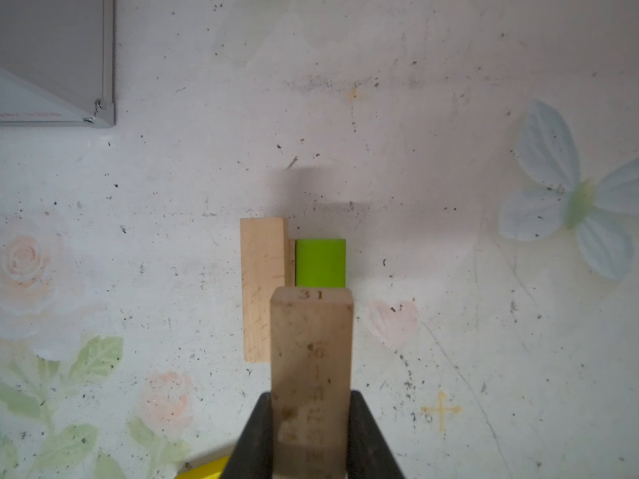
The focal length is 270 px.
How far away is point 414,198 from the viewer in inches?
7.25

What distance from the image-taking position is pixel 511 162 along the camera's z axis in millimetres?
181

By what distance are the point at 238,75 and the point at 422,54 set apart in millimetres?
124

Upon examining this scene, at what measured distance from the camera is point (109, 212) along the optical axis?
0.642ft

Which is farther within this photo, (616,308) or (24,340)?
(24,340)

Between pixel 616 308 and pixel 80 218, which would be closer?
pixel 616 308

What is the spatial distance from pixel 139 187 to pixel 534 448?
0.324 m

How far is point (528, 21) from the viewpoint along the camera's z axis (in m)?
0.182

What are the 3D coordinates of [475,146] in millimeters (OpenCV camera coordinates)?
(102, -56, 183)

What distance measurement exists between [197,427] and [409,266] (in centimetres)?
19.0

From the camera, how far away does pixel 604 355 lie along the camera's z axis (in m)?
0.177

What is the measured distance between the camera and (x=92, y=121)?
183 millimetres

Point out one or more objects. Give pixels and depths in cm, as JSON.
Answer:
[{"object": "tan wood block", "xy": [311, 364], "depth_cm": 7.7}, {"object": "green block", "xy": [321, 261], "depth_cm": 15.8}]

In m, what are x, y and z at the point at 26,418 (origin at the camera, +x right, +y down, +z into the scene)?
(-0.234, 0.134, 0.199)

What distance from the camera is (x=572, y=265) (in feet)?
0.586

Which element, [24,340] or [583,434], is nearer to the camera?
[583,434]

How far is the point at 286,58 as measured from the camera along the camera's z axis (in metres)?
0.190

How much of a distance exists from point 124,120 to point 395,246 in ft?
0.699
